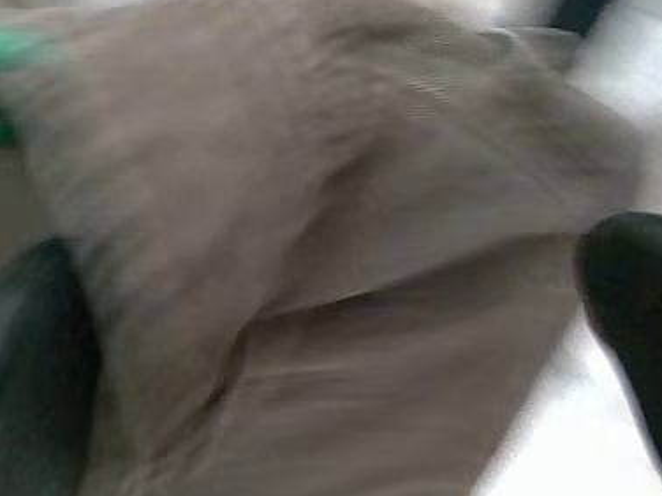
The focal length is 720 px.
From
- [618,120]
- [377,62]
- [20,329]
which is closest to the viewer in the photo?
[20,329]

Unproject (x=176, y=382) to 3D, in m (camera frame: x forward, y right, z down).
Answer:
(0.077, -0.017, 0.015)

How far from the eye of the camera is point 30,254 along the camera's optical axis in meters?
0.07

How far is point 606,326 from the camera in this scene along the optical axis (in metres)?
0.10

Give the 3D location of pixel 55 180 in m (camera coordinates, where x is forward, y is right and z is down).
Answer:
(0.068, -0.027, -0.007)

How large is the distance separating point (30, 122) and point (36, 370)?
0.03 meters

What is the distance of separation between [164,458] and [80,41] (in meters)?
0.05

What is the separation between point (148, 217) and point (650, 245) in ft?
0.18

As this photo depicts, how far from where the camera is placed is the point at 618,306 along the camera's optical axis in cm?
8.9

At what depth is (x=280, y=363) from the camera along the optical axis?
3.94 inches

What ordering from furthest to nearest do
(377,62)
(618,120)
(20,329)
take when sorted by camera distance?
(618,120), (377,62), (20,329)

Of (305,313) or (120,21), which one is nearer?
(120,21)

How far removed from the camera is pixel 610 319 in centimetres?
9.3

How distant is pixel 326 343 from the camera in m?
0.10

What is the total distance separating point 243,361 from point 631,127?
7.3 centimetres

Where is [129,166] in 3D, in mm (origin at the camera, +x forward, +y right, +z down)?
(70, -20, -8)

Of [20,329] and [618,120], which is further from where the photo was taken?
[618,120]

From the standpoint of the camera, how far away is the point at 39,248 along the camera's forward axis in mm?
72

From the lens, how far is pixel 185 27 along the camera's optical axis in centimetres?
7.5

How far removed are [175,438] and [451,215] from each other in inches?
1.92

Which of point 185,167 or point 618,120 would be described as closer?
point 185,167

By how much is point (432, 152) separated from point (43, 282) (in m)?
0.05

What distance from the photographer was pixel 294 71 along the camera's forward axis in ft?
0.27
